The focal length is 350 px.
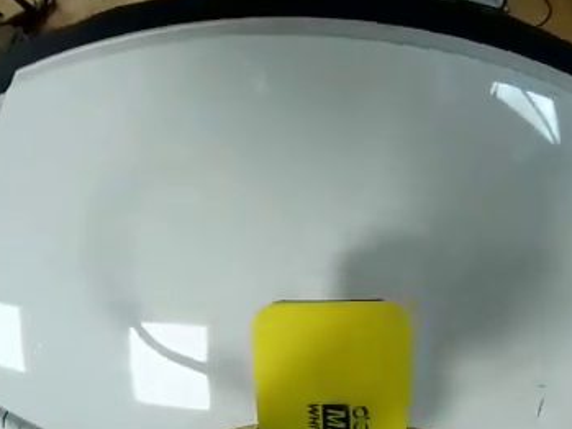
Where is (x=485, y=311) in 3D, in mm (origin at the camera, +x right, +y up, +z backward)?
(111, -51, -163)

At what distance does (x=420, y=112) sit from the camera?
18.4 cm

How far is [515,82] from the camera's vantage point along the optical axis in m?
0.183

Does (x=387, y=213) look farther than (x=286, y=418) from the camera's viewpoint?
Yes

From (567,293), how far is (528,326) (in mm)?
38

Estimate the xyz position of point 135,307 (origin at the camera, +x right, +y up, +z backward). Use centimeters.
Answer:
(-9.0, -5.0, -18.4)

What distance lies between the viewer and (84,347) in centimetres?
18.4

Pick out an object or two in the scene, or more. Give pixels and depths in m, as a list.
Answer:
- yellow eraser [331, 374]: 0.093 m

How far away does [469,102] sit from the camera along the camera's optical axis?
183 mm

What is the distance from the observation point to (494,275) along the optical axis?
16.6cm

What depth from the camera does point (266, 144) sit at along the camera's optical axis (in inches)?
7.48

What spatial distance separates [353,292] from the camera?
0.173 m

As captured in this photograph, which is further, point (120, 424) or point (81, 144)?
point (81, 144)

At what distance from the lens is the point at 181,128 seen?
0.197 meters

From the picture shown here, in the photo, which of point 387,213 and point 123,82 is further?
point 123,82

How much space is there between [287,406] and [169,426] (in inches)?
5.02

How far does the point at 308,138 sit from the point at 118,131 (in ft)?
0.401

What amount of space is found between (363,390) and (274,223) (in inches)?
4.23
